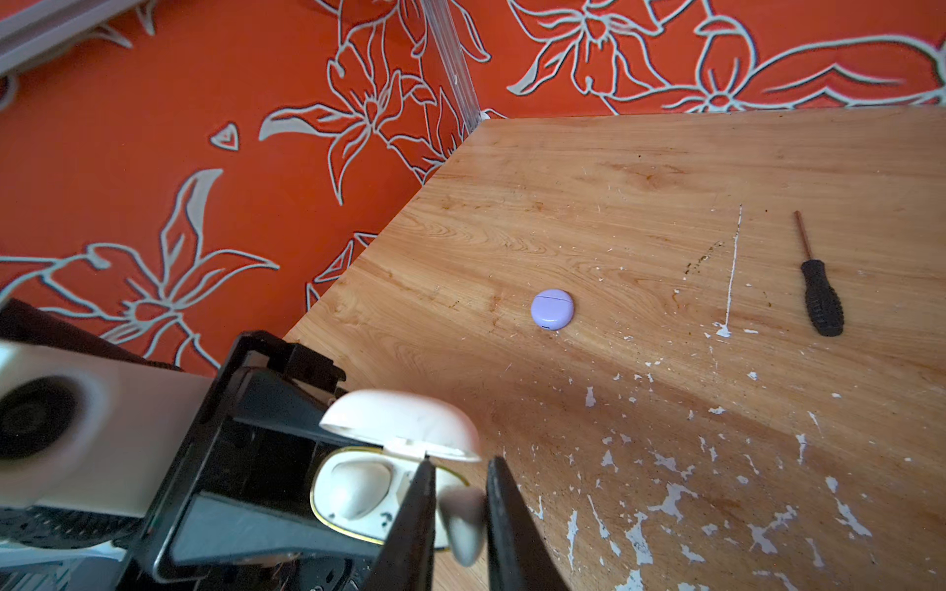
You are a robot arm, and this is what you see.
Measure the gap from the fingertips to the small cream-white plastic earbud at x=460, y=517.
10 mm
